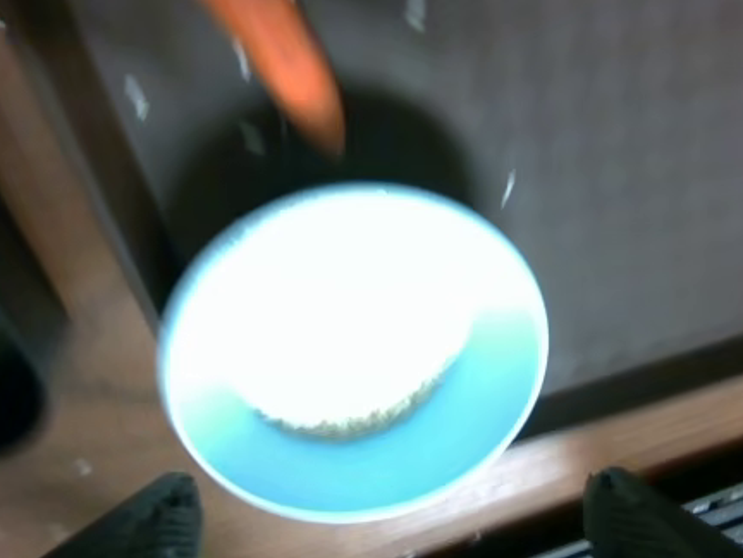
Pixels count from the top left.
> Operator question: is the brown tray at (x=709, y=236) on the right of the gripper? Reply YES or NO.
YES
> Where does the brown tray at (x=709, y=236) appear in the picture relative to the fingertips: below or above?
Above
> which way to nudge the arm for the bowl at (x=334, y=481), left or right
Left
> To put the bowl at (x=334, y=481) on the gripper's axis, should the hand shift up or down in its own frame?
Down
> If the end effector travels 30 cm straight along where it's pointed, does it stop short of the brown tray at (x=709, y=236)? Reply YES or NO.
NO
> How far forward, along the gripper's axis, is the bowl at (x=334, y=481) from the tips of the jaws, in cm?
About 8.8 cm
